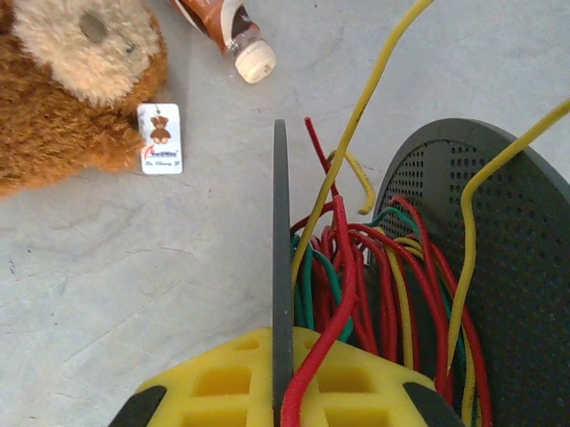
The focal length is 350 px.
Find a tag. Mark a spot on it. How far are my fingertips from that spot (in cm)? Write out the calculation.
Where the fingertips would meet: at (282, 346), depth ~ 9.3 cm
Tag: at (158, 119), depth ~ 27.4 cm
Ahead = object depth - fingertip depth = 27.4 - 9.3 = 18.1 cm
Right of the fingertips ~ -9.6 cm
Down from the fingertips ~ -11.0 cm
Straight-line distance = sqrt(ahead**2 + right**2 + down**2) = sqrt(18.1**2 + (-9.6)**2 + (-11.0)**2) = 23.3 cm
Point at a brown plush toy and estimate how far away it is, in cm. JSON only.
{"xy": [82, 61], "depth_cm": 21.3}
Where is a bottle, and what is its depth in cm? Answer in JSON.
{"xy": [223, 20], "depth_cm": 27.5}
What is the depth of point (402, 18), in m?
0.33
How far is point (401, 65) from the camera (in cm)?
31.7
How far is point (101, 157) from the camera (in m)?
0.26
